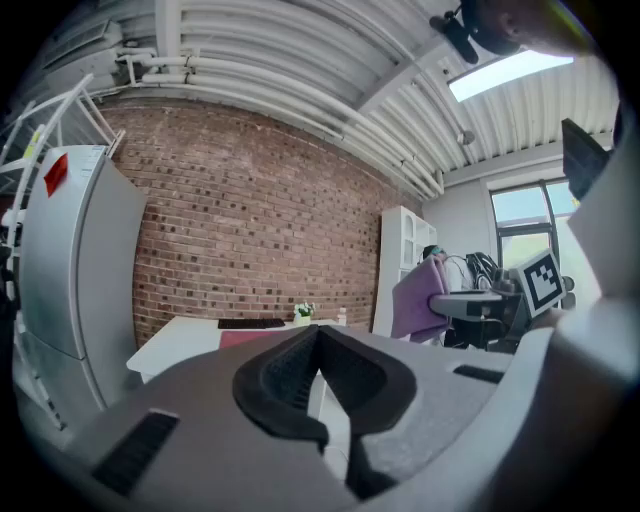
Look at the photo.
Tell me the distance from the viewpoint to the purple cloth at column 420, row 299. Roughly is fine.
203 millimeters
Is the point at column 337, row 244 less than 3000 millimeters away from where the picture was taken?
yes
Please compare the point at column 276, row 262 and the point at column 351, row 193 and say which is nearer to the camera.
the point at column 276, row 262
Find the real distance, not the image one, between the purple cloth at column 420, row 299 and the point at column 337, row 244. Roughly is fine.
1183 millimeters
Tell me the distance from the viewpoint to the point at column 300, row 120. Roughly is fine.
1085 millimeters
